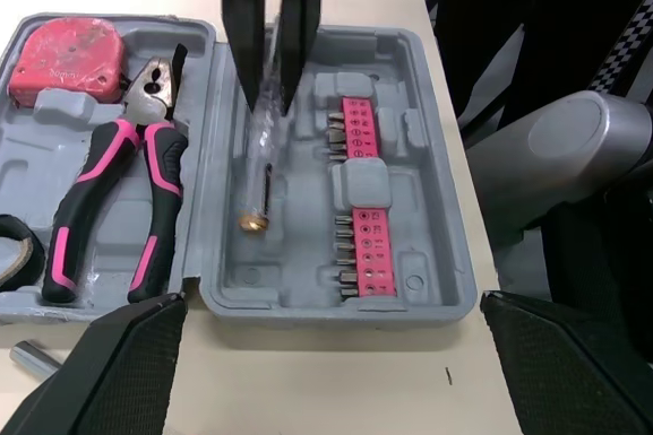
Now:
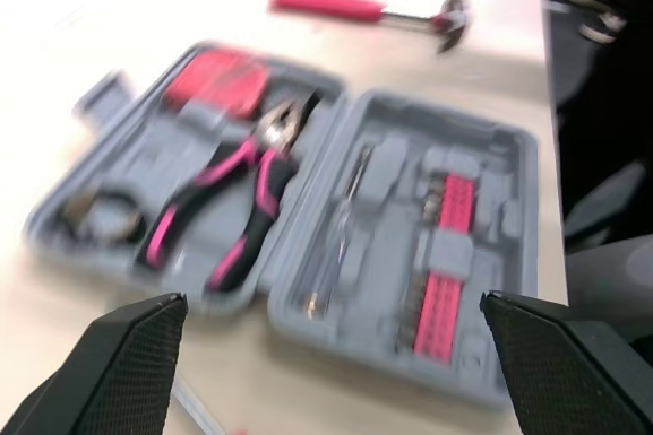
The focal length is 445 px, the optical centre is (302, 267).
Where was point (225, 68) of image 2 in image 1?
[70, 38]
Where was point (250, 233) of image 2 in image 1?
[160, 221]
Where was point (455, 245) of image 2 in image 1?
[369, 172]
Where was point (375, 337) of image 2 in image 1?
[317, 289]
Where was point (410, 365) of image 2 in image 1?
[358, 308]
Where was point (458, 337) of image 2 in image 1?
[396, 262]
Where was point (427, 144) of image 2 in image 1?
[313, 70]
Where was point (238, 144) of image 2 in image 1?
[114, 124]
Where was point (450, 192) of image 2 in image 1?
[350, 116]
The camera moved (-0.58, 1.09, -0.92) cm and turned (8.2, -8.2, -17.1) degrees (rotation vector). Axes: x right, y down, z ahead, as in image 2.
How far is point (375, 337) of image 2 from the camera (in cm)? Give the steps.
Match in image 1: (317, 289)
Lens distortion: small
With the camera's turn undone = (317, 289) rotated by (-8.2, 8.2, 17.1) degrees = (364, 367)
Disparity in y = 367 - 337 = 30 px
Pixels from centre = 367 - 267 = 100 px
Depth = (focal length * move down - pixels from centre * move ahead) / disparity = (445 * 1.09 - 100 * (-0.92)) / 30 = (485.05 - (-92)) / 30 = 577.05 / 30 = 19.2 cm
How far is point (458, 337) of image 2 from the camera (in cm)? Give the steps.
Match in image 1: (396, 262)
Lens distortion: small
With the camera's turn undone = (396, 262) rotated by (-8.2, 8.2, 17.1) degrees = (453, 366)
Disparity in y = 366 - 337 = 29 px
Pixels from centre = 366 - 267 = 99 px
Depth = (focal length * move down - pixels from centre * move ahead) / disparity = (445 * 1.09 - 99 * (-0.92)) / 29 = (485.05 - (-91.08)) / 29 = 576.13 / 29 = 19.9 cm
